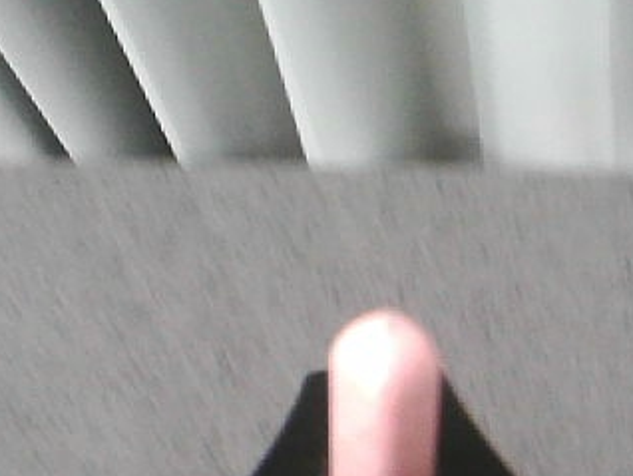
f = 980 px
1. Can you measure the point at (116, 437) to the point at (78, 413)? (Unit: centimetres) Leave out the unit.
2.4
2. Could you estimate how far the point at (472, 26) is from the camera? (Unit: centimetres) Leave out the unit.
44.4
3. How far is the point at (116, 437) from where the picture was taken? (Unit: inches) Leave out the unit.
17.0
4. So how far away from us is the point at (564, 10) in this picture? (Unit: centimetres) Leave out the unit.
40.1
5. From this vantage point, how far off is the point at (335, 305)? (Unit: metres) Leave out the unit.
0.450
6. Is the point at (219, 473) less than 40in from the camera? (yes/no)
yes
